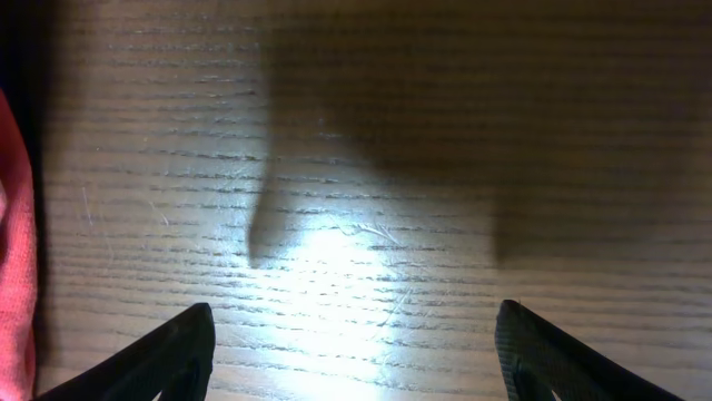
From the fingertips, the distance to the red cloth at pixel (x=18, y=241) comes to 11 centimeters.
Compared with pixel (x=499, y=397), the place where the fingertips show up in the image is higher.
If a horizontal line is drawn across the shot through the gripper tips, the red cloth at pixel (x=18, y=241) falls above it.
